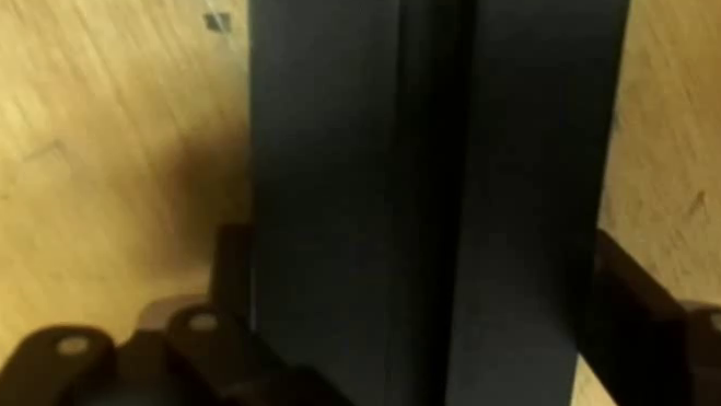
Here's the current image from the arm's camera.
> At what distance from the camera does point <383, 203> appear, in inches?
Roughly 5.7 inches.
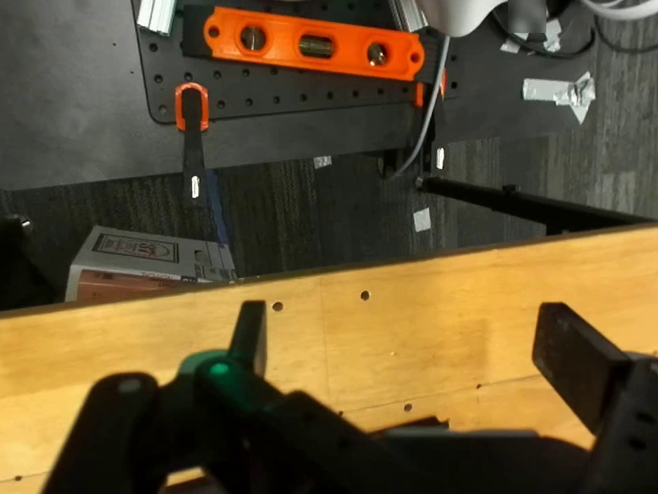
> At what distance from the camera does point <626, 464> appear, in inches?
Roughly 3.2 inches.
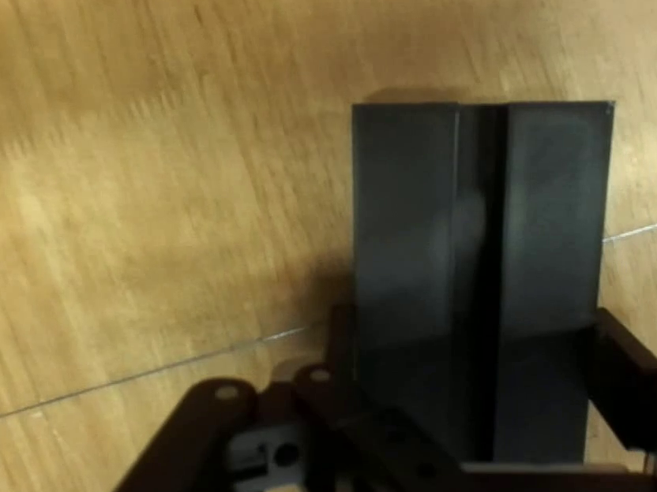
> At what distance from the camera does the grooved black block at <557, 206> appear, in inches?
Roughly 5.5 inches.
